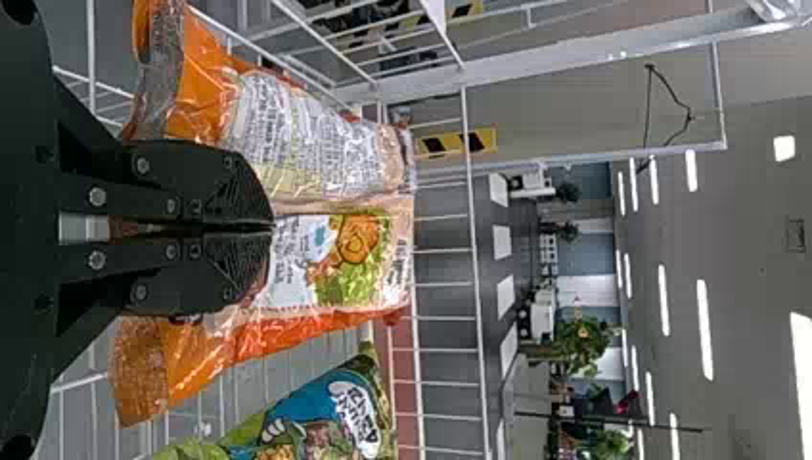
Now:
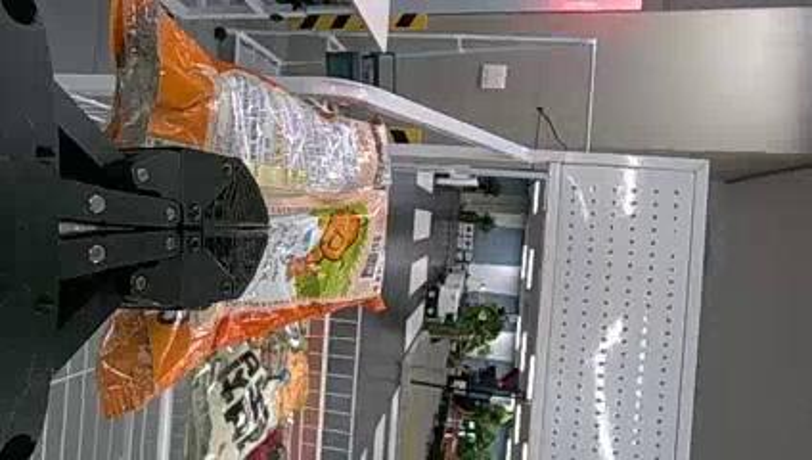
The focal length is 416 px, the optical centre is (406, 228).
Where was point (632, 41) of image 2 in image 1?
out of view
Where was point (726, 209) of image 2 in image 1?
out of view
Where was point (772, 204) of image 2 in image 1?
out of view
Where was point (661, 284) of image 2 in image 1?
out of view
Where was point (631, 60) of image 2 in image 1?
out of view
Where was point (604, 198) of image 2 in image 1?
out of view
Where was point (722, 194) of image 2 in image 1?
out of view
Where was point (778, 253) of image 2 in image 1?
out of view
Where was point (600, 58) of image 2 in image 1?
out of view
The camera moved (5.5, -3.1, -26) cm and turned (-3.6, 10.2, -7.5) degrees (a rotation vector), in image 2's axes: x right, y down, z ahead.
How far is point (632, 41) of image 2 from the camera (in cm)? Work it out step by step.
Match in image 1: out of view, so can't triangulate
Estimated depth ~ 201.1 cm
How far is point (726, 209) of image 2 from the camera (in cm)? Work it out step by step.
Match in image 1: out of view, so can't triangulate
Estimated depth ~ 260.5 cm
